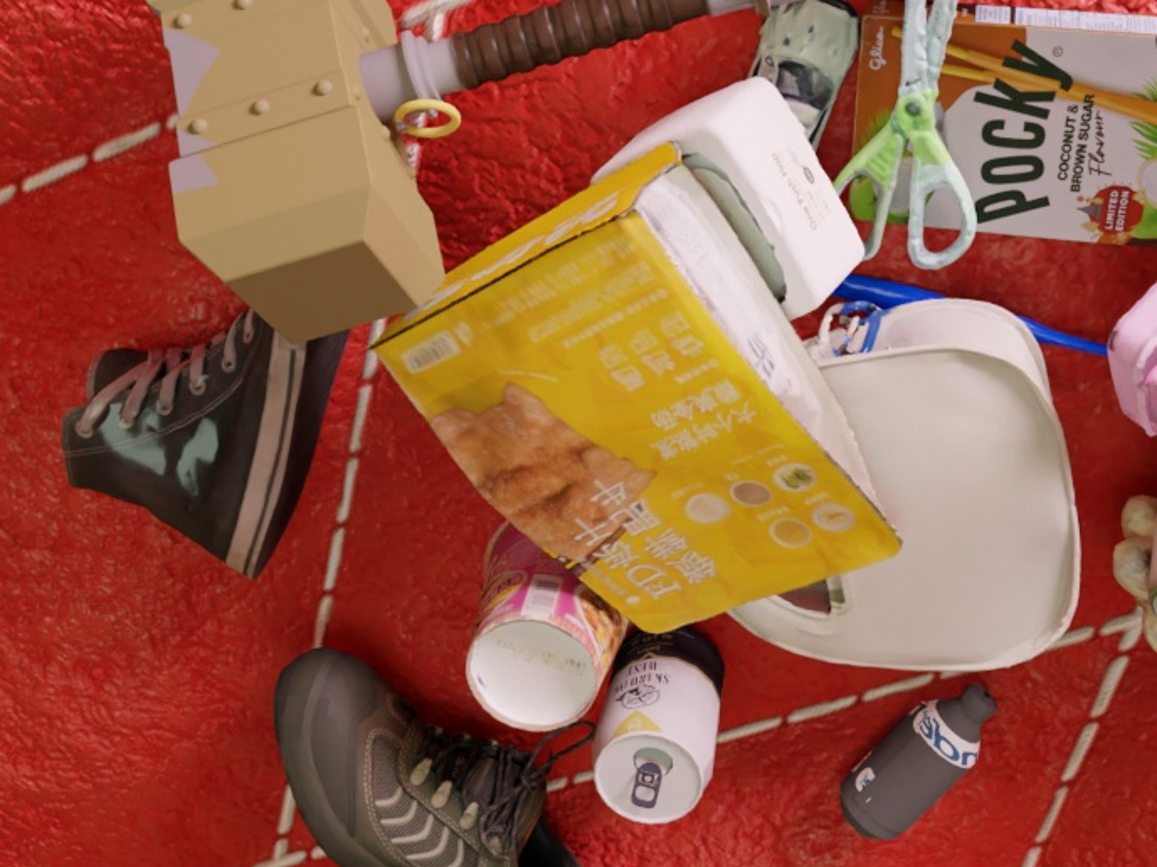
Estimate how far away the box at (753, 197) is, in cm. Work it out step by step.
Endpoints: (658, 120), (860, 263)
Physical size: about 11.8 cm
Apparent size = sqrt((860 - 658)^2 + (263 - 120)^2) = 247 px
Focal length: about 1540 px
Depth = focal length * physical size / apparent size = 1540 * 11.8 / 247 = 73.6 cm
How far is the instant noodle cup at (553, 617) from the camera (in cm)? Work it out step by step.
Endpoints: (564, 567), (490, 717)
Physical size: about 9.1 cm
Apparent size = sqrt((564 - 490)^2 + (717 - 567)^2) = 167 px
Depth = focal length * physical size / apparent size = 1540 * 9.1 / 167 = 83.9 cm
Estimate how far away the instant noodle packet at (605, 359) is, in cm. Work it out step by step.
Endpoints: (537, 217), (777, 595)
Physical size: about 21.5 cm
Apparent size = sqrt((777 - 537)^2 + (595 - 217)^2) = 448 px
Depth = focal length * physical size / apparent size = 1540 * 21.5 / 448 = 73.9 cm
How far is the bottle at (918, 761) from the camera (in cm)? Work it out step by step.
Endpoints: (851, 827), (987, 691)
Physical size: about 11.0 cm
Apparent size = sqrt((987 - 851)^2 + (827 - 691)^2) = 192 px
Depth = focal length * physical size / apparent size = 1540 * 11.0 / 192 = 88.2 cm
